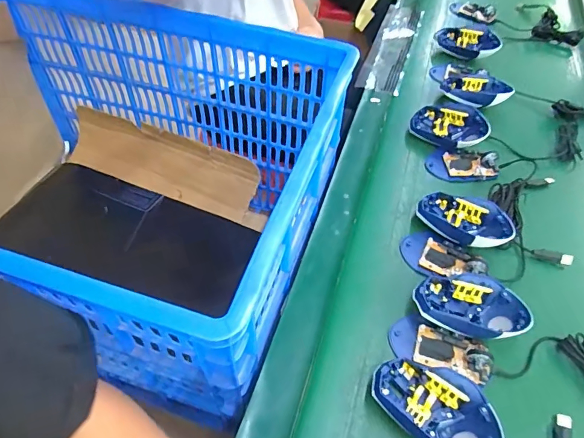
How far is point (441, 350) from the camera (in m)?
0.433
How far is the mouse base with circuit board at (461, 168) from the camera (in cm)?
63.6
